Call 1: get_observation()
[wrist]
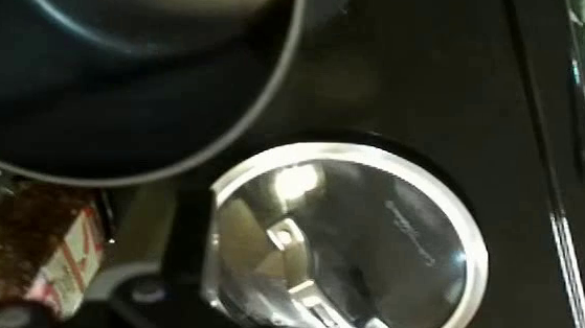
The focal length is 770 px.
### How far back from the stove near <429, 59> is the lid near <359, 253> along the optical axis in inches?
2.7 in

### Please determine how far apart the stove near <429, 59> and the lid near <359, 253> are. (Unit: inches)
5.1 in

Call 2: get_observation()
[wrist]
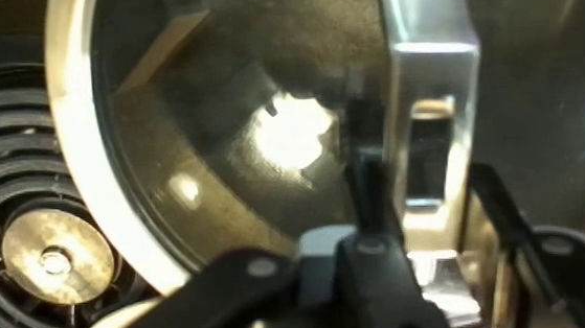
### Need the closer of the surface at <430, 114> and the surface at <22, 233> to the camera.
the surface at <430, 114>

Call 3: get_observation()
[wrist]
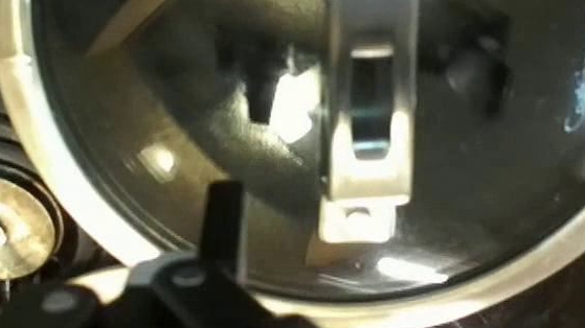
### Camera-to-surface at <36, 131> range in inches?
7.6 in

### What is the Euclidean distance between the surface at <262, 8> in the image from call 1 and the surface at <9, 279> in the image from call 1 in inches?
7.2 in

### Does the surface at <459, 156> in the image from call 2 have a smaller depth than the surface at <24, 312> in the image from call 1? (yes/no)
no

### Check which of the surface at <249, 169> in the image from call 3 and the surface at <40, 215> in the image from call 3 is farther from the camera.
the surface at <40, 215> in the image from call 3

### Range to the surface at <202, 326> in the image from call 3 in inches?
4.1 in

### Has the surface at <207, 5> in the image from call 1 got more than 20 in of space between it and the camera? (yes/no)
no

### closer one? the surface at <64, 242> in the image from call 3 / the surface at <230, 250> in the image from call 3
the surface at <230, 250> in the image from call 3

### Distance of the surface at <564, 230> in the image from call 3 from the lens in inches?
7.8 in

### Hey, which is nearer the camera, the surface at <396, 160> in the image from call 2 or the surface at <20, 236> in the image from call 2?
the surface at <396, 160> in the image from call 2

